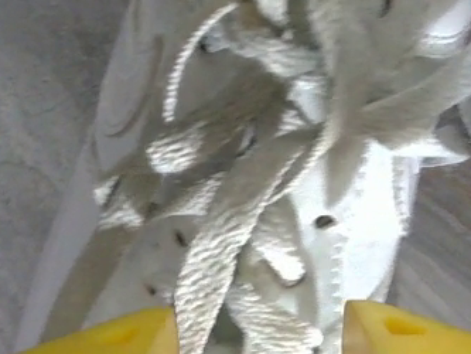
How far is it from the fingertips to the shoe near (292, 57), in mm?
I estimate 48 millimeters.

